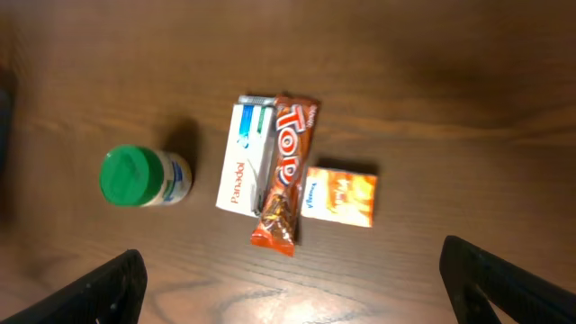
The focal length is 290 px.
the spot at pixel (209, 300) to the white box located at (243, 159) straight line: 179 mm
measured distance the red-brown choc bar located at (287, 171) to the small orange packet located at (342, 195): 64 mm
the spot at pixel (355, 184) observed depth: 299 mm
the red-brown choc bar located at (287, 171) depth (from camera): 321 mm
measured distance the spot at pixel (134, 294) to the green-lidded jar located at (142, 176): 241 mm
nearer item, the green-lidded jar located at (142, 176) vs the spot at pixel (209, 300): The green-lidded jar located at (142, 176)
